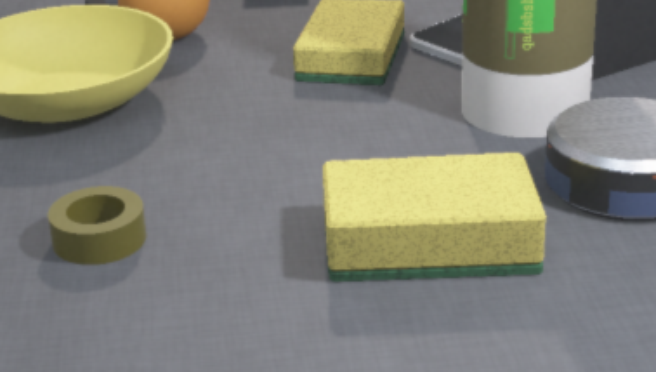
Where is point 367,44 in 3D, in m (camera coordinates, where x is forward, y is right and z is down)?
(0.842, 0.025, -0.093)

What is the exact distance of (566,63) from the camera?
754 mm

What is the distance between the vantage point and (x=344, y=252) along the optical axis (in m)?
0.631

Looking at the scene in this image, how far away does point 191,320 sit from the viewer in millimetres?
614

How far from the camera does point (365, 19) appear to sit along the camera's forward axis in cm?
88.0

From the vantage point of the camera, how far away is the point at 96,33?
0.889 meters

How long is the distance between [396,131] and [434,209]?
0.159 m

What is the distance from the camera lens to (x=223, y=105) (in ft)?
2.714

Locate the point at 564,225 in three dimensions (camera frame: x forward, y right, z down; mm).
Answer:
(683, 122, 20)

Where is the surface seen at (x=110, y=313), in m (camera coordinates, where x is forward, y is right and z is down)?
(0.620, -0.106, 0.063)

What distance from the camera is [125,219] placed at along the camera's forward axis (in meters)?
0.662

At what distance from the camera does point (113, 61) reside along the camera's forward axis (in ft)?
2.874

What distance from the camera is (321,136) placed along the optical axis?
30.81 inches
